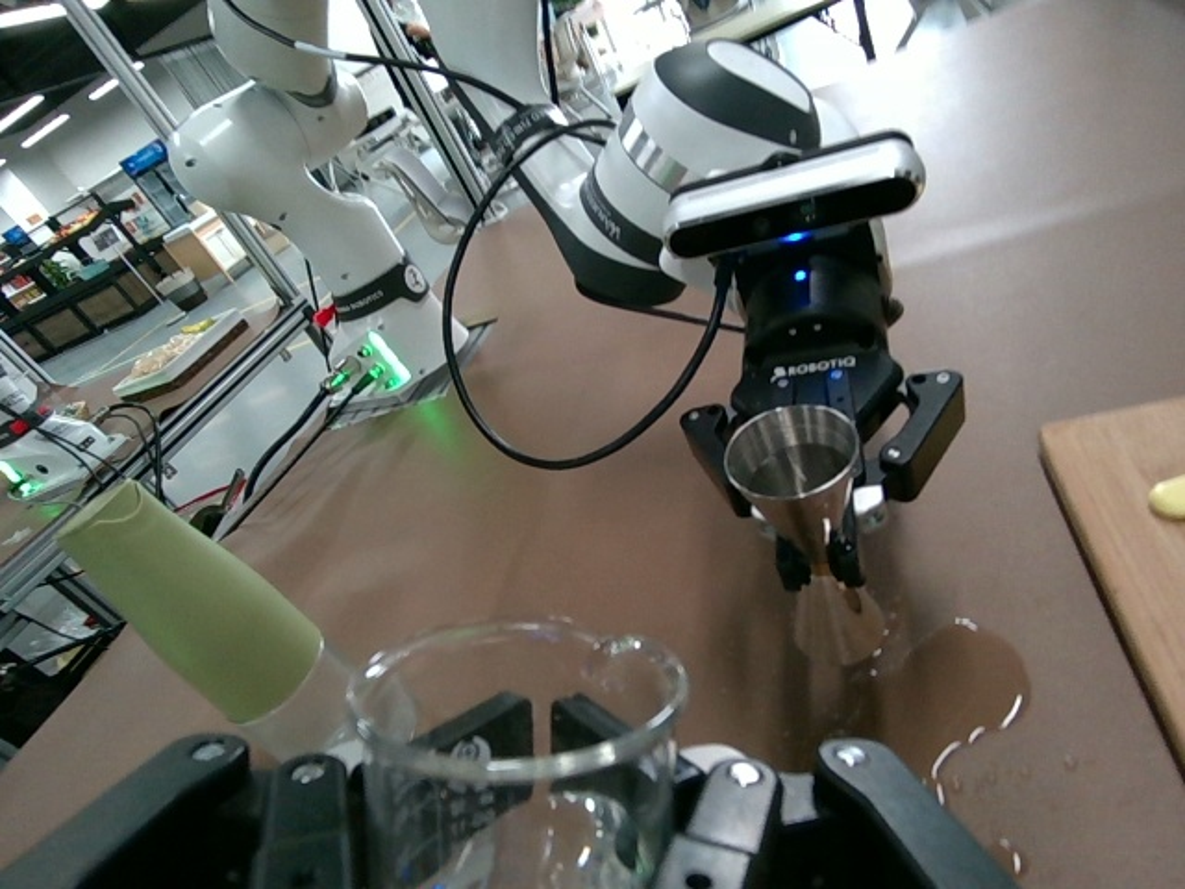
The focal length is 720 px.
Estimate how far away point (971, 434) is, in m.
0.473
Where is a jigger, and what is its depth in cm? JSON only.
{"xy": [791, 458], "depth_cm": 24.1}
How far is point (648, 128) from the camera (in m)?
0.331
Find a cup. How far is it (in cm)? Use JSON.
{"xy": [521, 739], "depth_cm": 13.8}
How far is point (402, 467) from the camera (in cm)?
79.9
